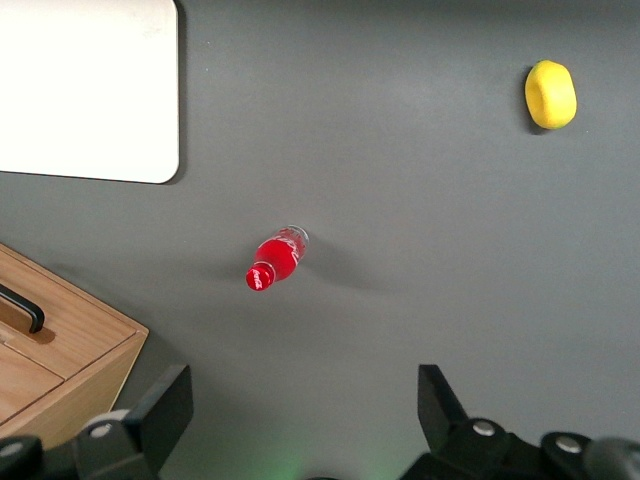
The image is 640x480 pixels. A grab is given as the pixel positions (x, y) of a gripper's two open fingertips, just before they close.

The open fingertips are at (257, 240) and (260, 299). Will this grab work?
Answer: Yes

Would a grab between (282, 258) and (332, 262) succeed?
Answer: No

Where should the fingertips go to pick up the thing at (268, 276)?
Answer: [[244, 270], [286, 270]]

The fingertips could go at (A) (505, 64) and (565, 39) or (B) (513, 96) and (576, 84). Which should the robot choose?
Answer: B

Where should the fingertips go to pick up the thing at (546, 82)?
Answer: [[518, 113], [575, 87]]

